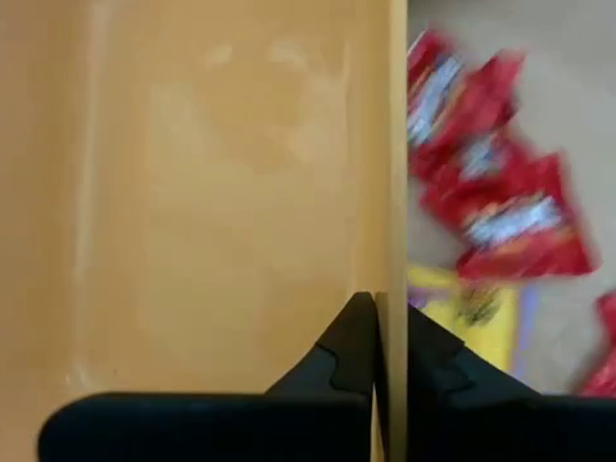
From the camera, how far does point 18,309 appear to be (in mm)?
145

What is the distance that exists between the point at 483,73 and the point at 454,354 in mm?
194

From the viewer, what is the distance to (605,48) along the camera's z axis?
0.227 metres

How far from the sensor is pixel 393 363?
0.075 metres

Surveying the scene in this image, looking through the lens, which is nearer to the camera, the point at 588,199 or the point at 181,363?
the point at 181,363

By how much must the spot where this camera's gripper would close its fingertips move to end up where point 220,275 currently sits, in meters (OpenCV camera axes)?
(-0.049, -0.003, 0.044)

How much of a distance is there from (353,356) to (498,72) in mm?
201

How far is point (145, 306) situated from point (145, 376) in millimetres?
25

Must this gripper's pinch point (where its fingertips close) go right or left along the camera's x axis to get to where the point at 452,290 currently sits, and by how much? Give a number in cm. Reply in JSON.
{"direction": "right", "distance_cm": 6.1}

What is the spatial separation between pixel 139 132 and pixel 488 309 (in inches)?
7.24

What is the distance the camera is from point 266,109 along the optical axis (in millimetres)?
153

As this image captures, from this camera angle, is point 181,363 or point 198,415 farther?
point 181,363

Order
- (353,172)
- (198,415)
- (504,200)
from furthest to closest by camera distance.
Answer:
(504,200) > (353,172) > (198,415)

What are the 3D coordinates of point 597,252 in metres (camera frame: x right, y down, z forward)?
(0.159, 0.012, 0.216)

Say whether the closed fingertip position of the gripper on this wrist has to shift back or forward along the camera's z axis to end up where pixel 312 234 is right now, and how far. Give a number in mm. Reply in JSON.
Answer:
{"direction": "forward", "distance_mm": 39}

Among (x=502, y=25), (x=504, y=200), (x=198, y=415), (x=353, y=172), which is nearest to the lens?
(x=198, y=415)

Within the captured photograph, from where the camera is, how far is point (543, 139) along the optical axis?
0.228 meters

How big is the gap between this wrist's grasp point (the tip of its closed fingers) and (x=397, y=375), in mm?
35

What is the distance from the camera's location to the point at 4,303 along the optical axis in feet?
0.463

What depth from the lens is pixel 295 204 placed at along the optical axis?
0.488ft

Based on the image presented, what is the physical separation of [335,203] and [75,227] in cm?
9.9

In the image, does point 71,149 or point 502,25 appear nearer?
point 71,149

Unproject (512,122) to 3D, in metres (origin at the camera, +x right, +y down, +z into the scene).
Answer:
(0.119, -0.063, 0.233)

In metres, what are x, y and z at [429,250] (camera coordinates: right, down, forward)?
(0.070, 0.012, 0.235)

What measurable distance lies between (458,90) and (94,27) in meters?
0.172

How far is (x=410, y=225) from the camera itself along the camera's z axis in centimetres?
23.9

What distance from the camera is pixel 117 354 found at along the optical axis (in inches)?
6.15
